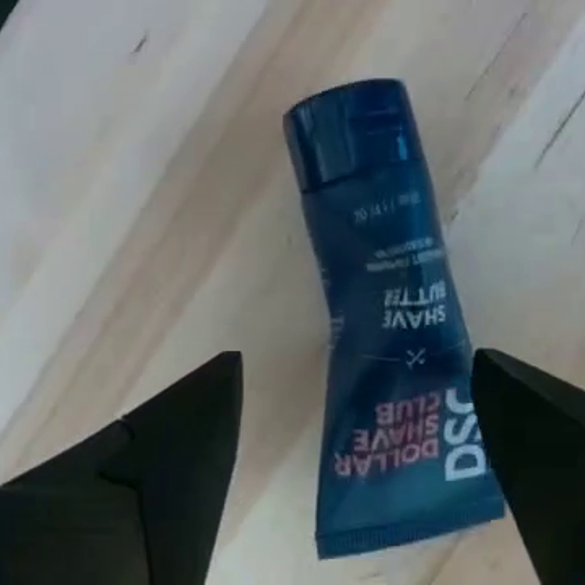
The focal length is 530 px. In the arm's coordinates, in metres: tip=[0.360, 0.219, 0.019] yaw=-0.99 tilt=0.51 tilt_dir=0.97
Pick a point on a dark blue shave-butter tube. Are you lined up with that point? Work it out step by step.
Dark blue shave-butter tube: at (390, 325)
Where the gripper would land: (371, 380)
Offset right in the picture ≈ 0.004 m
Offset up in the picture ≈ 0.011 m
Picture right, in the arm's axes = (cos(yaw), sin(yaw)) = (cos(-0.99), sin(-0.99)) = (0.549, -0.836)
Picture up, in the arm's axes = (-sin(yaw), cos(yaw)) = (0.836, 0.549)
Move = offset right * picture right + offset up * picture up = 0.004 * (0.549, -0.836) + 0.011 * (0.836, 0.549) = (0.011, 0.003) m
Goal = tip + move = (0.360, 0.219) + (0.011, 0.003) = (0.371, 0.222) m
Length of the move = sqrt(0.011^2 + 0.003^2) = 0.011 m
Lined up (within 0.02 m)? 0.011 < 0.02, so yes
